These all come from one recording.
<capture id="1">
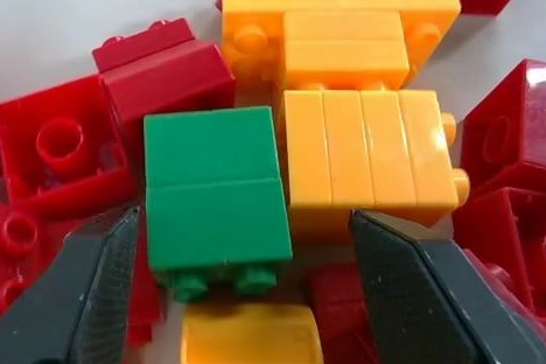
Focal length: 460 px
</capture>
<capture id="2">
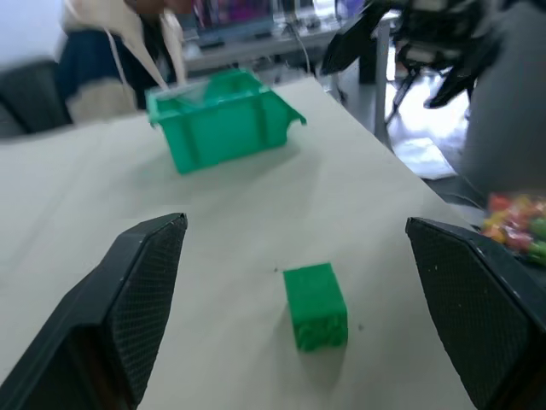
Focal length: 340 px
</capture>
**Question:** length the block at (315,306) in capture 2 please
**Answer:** Around 5.1 cm

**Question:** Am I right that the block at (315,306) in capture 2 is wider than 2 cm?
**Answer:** Yes

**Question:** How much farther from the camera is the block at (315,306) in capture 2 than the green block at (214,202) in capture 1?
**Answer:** 9.5 cm

